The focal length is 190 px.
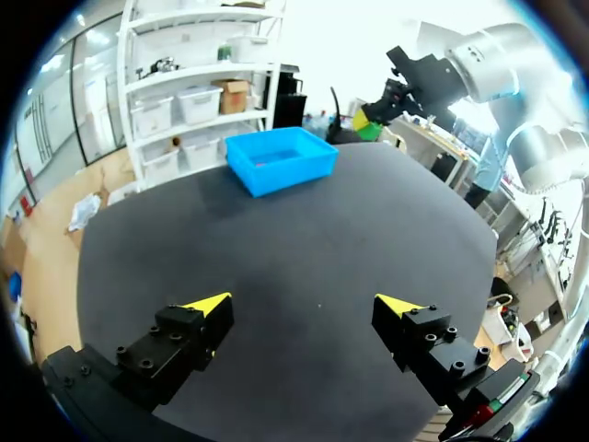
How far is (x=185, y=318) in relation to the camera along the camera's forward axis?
6.4 cm

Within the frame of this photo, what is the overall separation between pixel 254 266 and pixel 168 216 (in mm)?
202

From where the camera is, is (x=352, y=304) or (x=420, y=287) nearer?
(x=352, y=304)

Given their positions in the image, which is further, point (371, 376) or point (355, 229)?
point (355, 229)

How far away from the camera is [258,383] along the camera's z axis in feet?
0.55

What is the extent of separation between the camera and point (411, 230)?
0.40 m

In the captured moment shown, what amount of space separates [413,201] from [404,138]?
260.0 cm

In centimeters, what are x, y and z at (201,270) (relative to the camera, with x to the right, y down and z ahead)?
(-15.2, 6.7, 25.6)

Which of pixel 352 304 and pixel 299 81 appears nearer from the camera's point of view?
pixel 352 304

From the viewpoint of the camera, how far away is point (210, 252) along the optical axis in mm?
279

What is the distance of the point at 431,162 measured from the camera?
7.831ft

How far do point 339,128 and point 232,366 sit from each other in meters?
1.68

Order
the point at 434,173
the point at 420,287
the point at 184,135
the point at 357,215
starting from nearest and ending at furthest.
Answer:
the point at 420,287
the point at 357,215
the point at 184,135
the point at 434,173

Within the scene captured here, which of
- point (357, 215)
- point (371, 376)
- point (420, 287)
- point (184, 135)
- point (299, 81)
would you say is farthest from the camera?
point (299, 81)

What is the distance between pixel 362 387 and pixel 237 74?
80.78 inches

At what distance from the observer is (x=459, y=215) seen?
522 mm

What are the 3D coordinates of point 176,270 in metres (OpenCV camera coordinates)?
(-0.193, 0.068, 0.244)

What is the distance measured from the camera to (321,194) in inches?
16.88

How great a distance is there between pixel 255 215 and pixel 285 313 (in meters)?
0.19

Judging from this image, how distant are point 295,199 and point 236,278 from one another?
0.684ft

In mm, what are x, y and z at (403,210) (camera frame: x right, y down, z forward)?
(260, -39, 455)

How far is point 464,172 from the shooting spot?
175.5cm

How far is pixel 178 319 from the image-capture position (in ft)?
0.20
